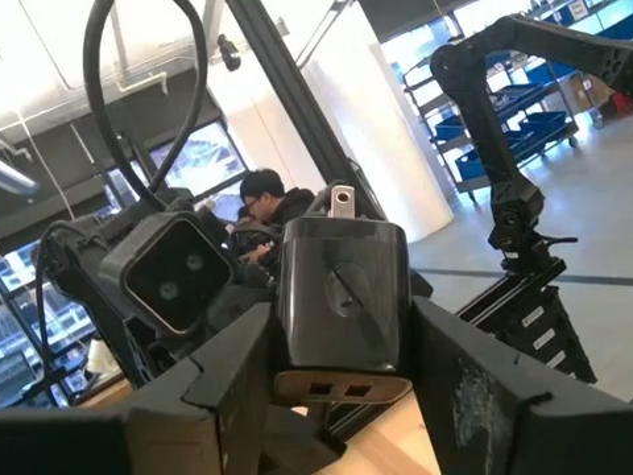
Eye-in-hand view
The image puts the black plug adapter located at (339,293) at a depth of 0.10 metres.
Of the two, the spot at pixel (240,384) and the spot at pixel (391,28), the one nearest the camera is the spot at pixel (240,384).
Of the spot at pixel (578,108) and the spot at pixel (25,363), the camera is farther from the spot at pixel (578,108).
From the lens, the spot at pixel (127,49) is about 3.86 metres away.
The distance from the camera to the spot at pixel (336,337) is 0.09 metres.
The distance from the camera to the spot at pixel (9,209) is 3.97 metres.
